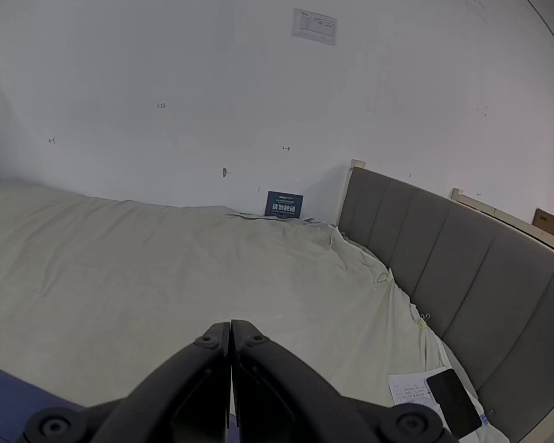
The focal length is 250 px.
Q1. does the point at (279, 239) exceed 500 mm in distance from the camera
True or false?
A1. True.

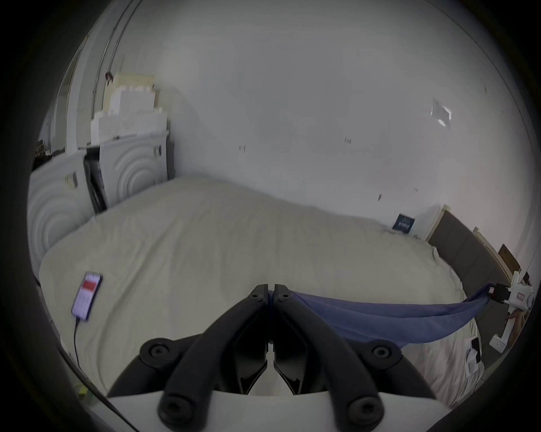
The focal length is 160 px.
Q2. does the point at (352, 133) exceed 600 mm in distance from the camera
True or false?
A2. True.

